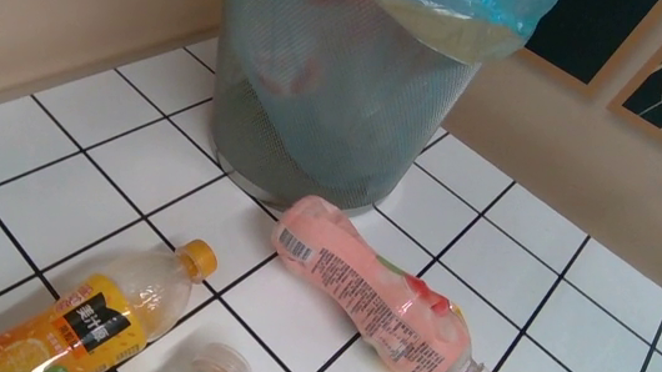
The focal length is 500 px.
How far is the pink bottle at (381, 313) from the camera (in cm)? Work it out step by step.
Physical span ≈ 6.0 cm
Edges: (362, 334), (417, 278)
Span in pixels = √((417 − 362)² + (334 − 278)²) = 78 px
Distance = focal length × physical span / span in pixels = 500 × 6.0 / 78 = 38.5 cm
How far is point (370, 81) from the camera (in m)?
0.34
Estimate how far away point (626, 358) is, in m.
0.46
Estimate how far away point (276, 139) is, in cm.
42.0
